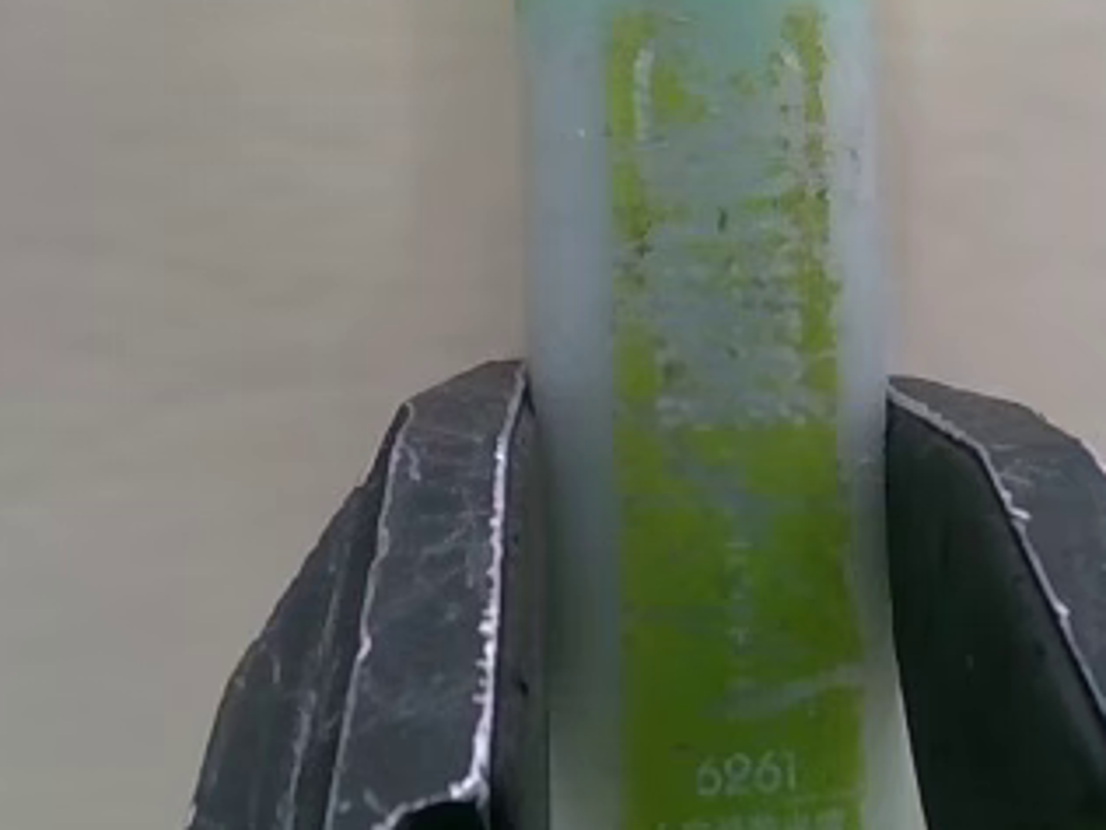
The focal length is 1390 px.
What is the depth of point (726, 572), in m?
0.090
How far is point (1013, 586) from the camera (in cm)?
7.0
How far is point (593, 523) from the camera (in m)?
0.090
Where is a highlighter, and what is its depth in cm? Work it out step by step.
Pixel: (691, 225)
Endpoints: (533, 263), (876, 252)
Span in the image = √((876 − 533)² + (263 − 252)²) = 343 px
Actual span ≈ 2.3 cm
Depth = focal length × actual span / span in the image = 1390 × 2.3 / 343 = 9.3 cm
